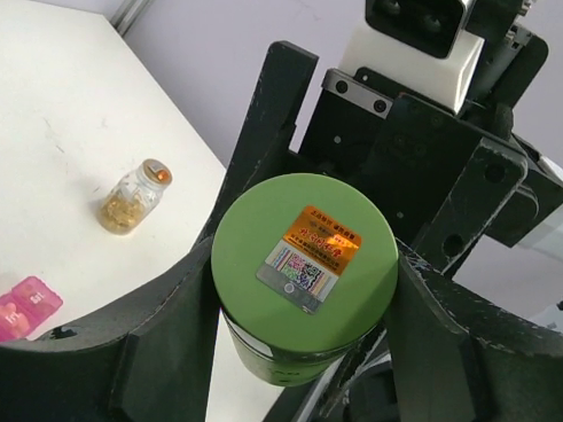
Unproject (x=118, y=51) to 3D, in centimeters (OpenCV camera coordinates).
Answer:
(-29.3, -28.9, 81.7)

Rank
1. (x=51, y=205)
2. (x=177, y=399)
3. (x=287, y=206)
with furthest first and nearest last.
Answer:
1. (x=51, y=205)
2. (x=287, y=206)
3. (x=177, y=399)

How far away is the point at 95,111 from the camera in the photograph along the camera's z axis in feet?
2.18

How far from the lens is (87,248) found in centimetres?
51.0

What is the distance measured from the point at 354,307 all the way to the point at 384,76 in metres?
0.13

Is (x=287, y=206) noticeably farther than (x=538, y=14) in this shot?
No

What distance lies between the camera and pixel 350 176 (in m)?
0.22

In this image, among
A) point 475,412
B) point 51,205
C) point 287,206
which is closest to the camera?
point 475,412

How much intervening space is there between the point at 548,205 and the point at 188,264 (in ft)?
0.83

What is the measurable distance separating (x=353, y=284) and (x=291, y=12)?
2.456 ft

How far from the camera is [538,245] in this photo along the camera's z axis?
1.033 feet

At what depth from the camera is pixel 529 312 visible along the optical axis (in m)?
0.71

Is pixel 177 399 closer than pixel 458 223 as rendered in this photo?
Yes

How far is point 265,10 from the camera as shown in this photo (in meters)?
0.79

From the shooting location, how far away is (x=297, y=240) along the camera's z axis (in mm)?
117

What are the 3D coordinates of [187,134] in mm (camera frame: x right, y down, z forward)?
(-165, -135, 803)

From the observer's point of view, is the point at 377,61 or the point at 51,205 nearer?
the point at 377,61

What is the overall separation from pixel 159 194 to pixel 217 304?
1.389 ft

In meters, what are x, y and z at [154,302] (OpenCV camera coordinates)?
(-0.026, 0.018, 0.094)

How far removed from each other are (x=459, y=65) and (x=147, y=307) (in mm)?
158

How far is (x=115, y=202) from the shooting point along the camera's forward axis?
53.2cm

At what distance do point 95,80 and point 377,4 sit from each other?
2.109 feet

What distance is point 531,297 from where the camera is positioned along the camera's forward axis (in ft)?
2.32
